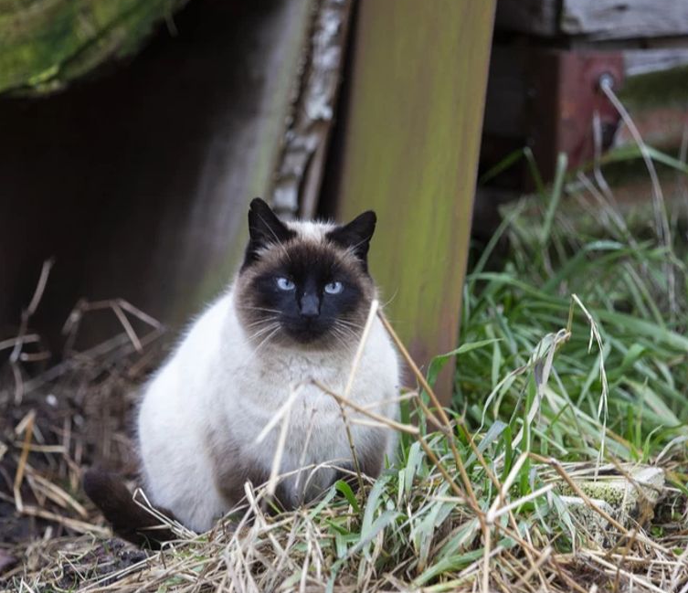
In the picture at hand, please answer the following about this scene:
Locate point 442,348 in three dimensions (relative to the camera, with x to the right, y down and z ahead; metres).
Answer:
(0.29, 0.16, 3.18)

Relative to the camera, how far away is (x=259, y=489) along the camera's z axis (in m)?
2.41

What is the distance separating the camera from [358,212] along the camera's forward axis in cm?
353

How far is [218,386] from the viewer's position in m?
2.75

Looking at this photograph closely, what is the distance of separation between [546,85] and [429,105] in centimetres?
101

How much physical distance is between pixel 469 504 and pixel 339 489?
0.39 metres

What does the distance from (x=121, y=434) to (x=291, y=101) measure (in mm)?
1352

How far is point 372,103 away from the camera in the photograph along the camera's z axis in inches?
140

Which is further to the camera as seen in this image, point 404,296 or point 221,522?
point 404,296

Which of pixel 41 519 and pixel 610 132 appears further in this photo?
pixel 610 132

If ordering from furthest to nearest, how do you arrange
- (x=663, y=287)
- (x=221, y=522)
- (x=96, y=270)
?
1. (x=96, y=270)
2. (x=663, y=287)
3. (x=221, y=522)

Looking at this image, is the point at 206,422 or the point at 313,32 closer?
the point at 206,422

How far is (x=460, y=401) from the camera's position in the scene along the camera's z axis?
3.36 metres

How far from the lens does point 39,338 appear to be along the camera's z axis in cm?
464

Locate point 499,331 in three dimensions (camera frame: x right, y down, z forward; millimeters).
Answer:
(511, 114, 3507)

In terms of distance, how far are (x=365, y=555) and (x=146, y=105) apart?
282cm

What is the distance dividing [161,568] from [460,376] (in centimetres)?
132

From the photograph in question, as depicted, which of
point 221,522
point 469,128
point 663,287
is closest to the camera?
point 221,522

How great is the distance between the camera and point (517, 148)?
4325 mm

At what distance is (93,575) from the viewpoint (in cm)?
253

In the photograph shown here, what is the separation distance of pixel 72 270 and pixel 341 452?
248cm

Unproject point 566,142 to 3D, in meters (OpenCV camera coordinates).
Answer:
(0.85, -0.58, 4.06)

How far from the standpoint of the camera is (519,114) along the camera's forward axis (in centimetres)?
425
